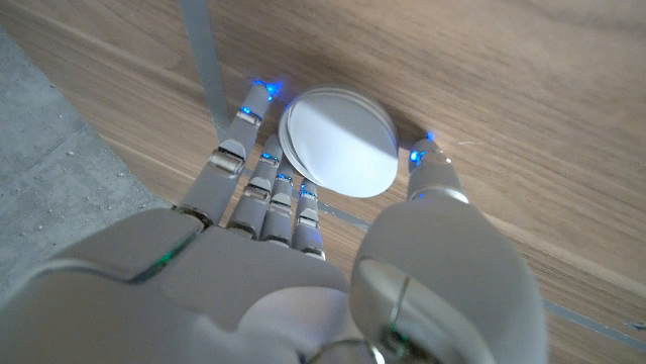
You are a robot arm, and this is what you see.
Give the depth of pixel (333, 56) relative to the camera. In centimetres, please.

11.6 centimetres

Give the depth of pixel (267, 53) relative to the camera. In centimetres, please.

13.1 centimetres

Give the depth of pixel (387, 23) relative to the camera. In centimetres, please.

9.6 centimetres

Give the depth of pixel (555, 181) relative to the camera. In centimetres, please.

11.4 centimetres

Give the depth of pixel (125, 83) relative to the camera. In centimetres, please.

23.0 centimetres

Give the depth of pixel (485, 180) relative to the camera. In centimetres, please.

13.1 centimetres

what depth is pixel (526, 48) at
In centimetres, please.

8.2 centimetres

